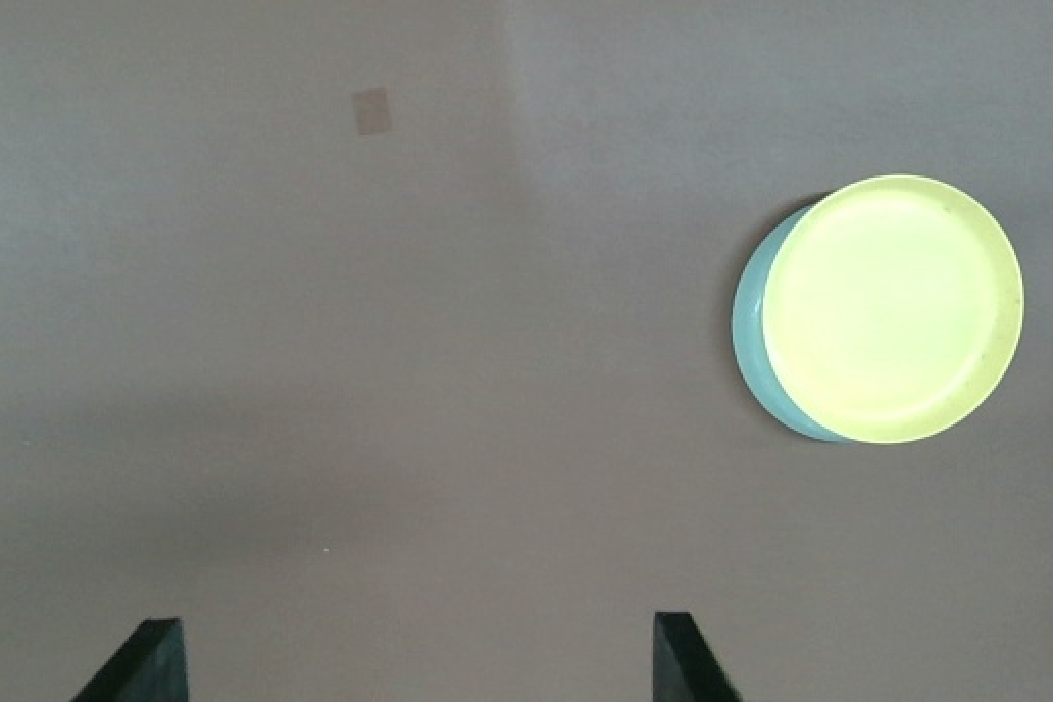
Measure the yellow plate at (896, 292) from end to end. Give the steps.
Actual size ≈ 18.3 cm
Edges: (893, 176), (893, 441)
Apparent size = 441 − 176 = 265 px
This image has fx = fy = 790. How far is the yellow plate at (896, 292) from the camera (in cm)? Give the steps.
Distance = focal length × actual size / apparent size = 790 × 18.3 / 265 = 54.6 cm
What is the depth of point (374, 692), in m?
0.594
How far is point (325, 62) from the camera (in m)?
0.543
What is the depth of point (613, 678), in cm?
59.8
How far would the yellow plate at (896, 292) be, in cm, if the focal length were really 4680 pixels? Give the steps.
Distance = focal length × actual size / apparent size = 4680 × 18.3 / 265 = 323.2 cm
